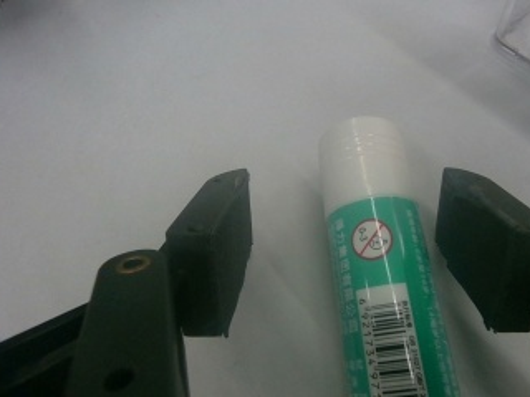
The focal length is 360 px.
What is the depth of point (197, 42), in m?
0.15
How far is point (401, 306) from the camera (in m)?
0.08
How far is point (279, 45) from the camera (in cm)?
14.9
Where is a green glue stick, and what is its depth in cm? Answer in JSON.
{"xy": [396, 346], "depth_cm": 7.5}
